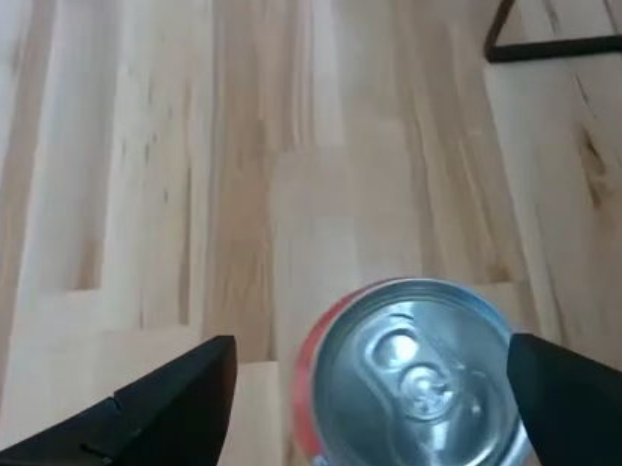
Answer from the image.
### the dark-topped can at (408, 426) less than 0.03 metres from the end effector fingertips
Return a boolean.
True

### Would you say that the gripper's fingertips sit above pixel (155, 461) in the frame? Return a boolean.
True

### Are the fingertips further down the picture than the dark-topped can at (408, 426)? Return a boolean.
False

